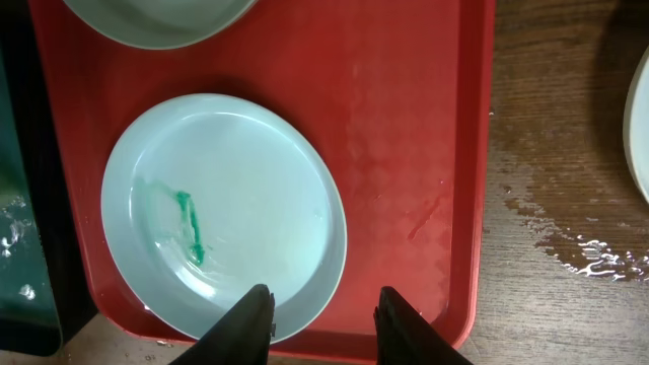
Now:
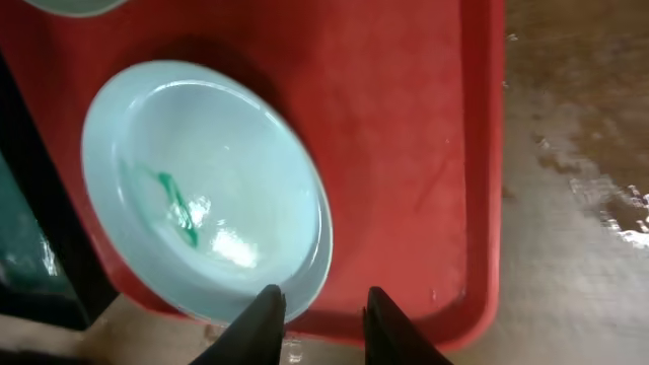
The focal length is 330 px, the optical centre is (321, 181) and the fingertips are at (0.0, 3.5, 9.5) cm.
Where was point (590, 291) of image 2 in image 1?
[541, 312]
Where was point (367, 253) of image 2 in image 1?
[367, 276]
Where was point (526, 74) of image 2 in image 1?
[499, 140]
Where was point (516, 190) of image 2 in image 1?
[489, 225]
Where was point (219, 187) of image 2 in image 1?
[233, 209]
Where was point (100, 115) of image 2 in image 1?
[134, 135]
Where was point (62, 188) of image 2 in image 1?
[67, 200]
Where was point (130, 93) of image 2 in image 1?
[169, 118]
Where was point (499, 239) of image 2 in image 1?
[477, 263]
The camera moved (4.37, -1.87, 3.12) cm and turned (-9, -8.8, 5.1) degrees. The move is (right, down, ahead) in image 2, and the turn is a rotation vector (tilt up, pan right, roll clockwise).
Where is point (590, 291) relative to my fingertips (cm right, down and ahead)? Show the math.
In image 1: (541, 312)
Lens distortion: small
Corrected for the turn = (541, 312) rotated by (9, 8.8, -5.1) degrees = (620, 244)
Parallax in y = 244 - 291 = -47 px
Pixels from centre = 244 - 181 = 63 px
Depth = (focal length · move down - pixels from centre · move ahead) / parallax = (330 · (-1.87) - 63 · 3.12) / (-47) = (-617.1 - 196.56) / (-47) = -813.66 / (-47) = 17.3 cm
Right of the camera ≈ 14.3 cm
Down from the camera ≈ 5.9 cm
From the fingertips = (right, down, depth) - fingertips = (14.3, 5.9, 17.3) - (0.0, 3.5, 9.5) = (14.3, 2.4, 7.8) cm
If I closed now, would that point be between the fingertips? no
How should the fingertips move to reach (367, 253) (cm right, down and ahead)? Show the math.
In image 1: (367, 276)
Lens distortion: small
Corrected for the turn = (367, 276) rotated by (9, 8.8, -5.1) degrees = (424, 217)
Parallax in x = 424 - 367 = 57 px
Pixels from centre = 424 - 321 = 103 px
Depth = (focal length · move right - pixels from centre · move ahead) / parallax = (330 · 4.37 - 103 · 3.12) / 57 = (1442.1 - 321.36) / 57 = 1120.74 / 57 = 19.7 cm
Right of the camera = (x - centre x) · depth / focal length = (367 - 321) · 19.7 / 330 = 2.7 cm
Down from the camera = (y - centre y) · depth / focal length = (253 - 181) · 19.7 / 330 = 4.3 cm
From the fingertips = (right, down, depth) - fingertips = (2.7, 4.3, 19.7) - (0.0, 3.5, 9.5) = (2.7, 0.8, 10.2) cm
If I closed now, would that point be between the fingertips? no
